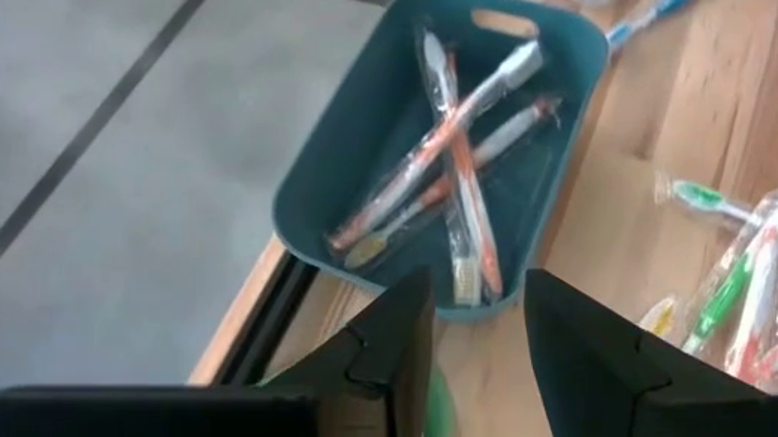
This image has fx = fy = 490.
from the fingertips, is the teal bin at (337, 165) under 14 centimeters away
no
